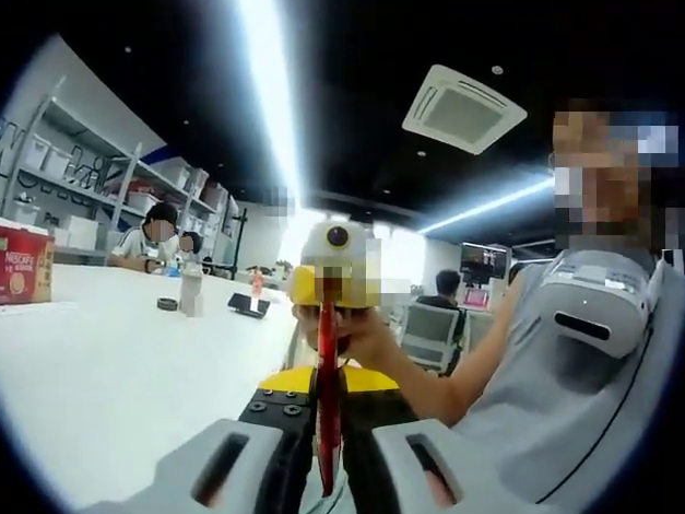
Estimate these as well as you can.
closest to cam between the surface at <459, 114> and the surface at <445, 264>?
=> surface at <459, 114>
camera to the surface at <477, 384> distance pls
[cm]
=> 28
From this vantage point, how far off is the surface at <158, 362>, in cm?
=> 28
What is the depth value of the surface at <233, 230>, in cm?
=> 221
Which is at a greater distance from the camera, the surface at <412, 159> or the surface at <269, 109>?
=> surface at <412, 159>
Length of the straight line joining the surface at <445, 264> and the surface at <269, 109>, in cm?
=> 492
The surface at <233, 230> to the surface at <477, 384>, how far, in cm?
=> 241
